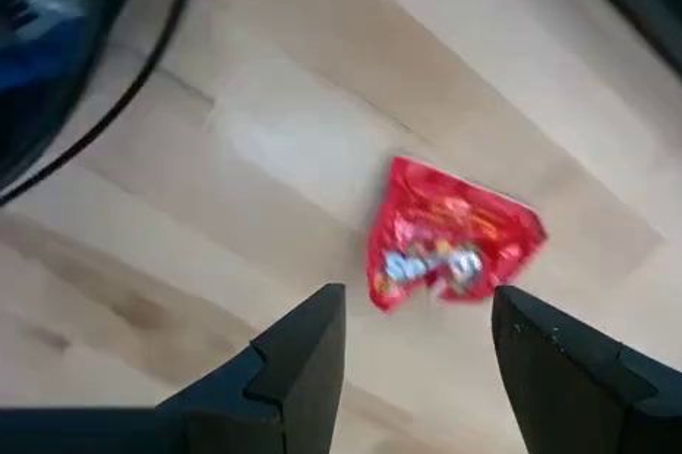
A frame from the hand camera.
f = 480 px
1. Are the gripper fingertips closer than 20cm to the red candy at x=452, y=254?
yes
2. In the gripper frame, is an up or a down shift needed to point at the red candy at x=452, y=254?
down
